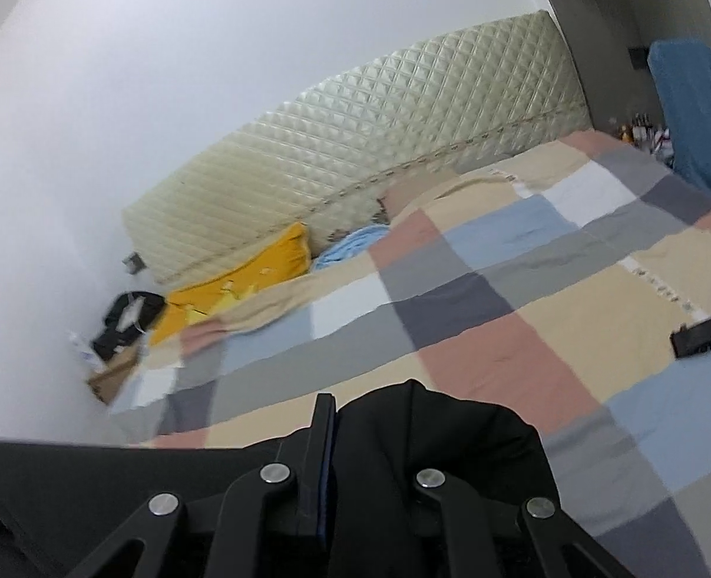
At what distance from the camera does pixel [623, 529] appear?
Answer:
I'd say 21.6 cm.
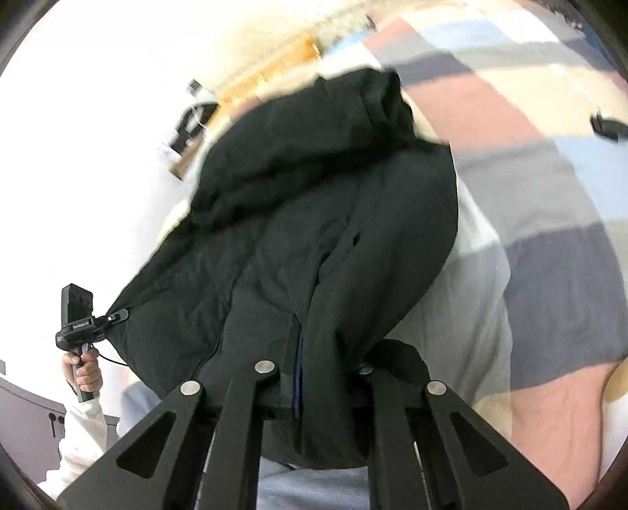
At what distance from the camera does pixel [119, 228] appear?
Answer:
I'd say 108.1 cm.
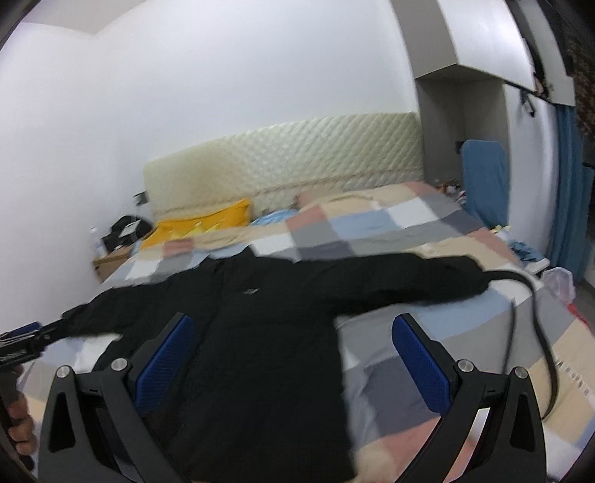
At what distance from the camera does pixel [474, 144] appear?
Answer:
I'd say 79.8 cm.
